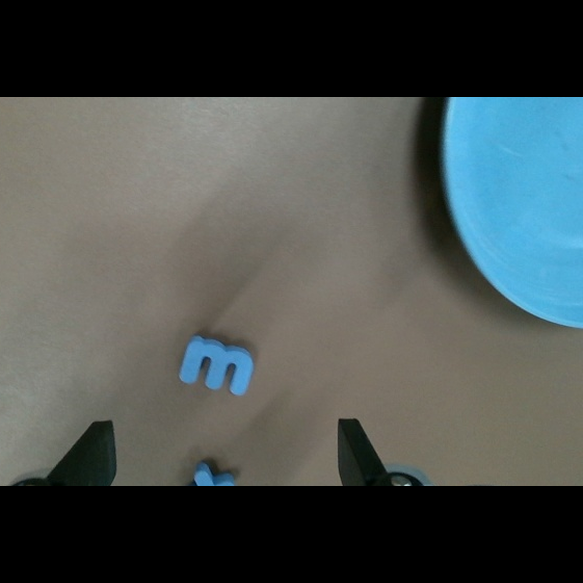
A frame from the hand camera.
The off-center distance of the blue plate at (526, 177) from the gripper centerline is 0.16 m to the right.
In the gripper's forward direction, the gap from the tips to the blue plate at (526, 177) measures 0.06 m.
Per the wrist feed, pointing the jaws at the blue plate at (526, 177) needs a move up.
